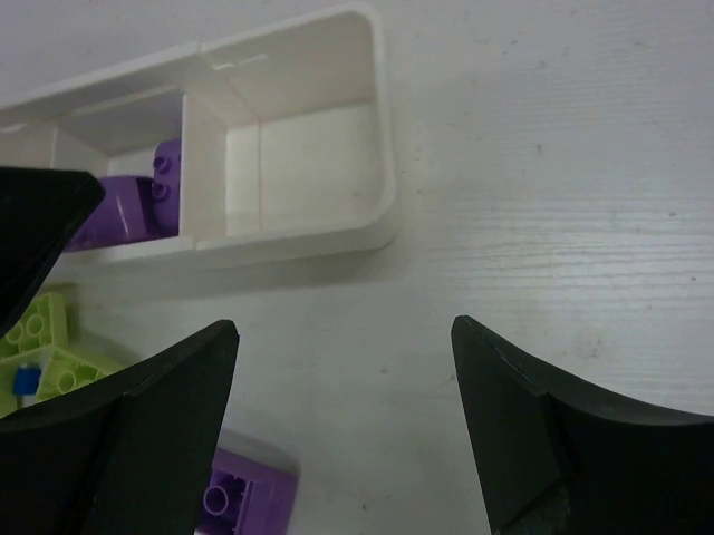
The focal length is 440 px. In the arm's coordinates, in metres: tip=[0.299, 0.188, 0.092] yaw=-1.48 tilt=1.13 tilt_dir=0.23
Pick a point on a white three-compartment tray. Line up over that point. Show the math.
White three-compartment tray: at (276, 110)
Going straight down, the gripper lands at: (391, 342)
Error right in the picture ≈ -0.057 m
Error up in the picture ≈ 0.128 m
Picture right, in the arm's axes = (cos(yaw), sin(yaw)) = (cos(-1.48), sin(-1.48)) = (0.091, -0.996)
Picture up, in the arm's axes = (-sin(yaw), cos(yaw)) = (0.996, 0.091)
Move = error right * picture right + error up * picture up = -0.057 * (0.091, -0.996) + 0.128 * (0.996, 0.091) = (0.122, 0.068) m
Target = tip + move = (0.299, 0.188) + (0.122, 0.068) = (0.421, 0.256) m
Length of the move = sqrt(0.122^2 + 0.068^2) = 0.140 m
Lined up to begin with (within 0.02 m)? 0.140 >= 0.02, so no
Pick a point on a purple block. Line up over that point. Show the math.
Purple block: at (249, 496)
Going straight down, the gripper lands at: (391, 342)
Error right in the picture ≈ -0.062 m
Error up in the picture ≈ -0.069 m
Picture right, in the arm's axes = (cos(yaw), sin(yaw)) = (cos(-1.48), sin(-1.48)) = (0.091, -0.996)
Picture up, in the arm's axes = (-sin(yaw), cos(yaw)) = (0.996, 0.091)
Move = error right * picture right + error up * picture up = -0.062 * (0.091, -0.996) + (-0.069) * (0.996, 0.091) = (-0.074, 0.055) m
Target = tip + move = (0.299, 0.188) + (-0.074, 0.055) = (0.225, 0.243) m
Length of the move = sqrt((-0.074)^2 + 0.055^2) = 0.092 m
Lined up to begin with (within 0.02 m)? 0.092 >= 0.02, so no
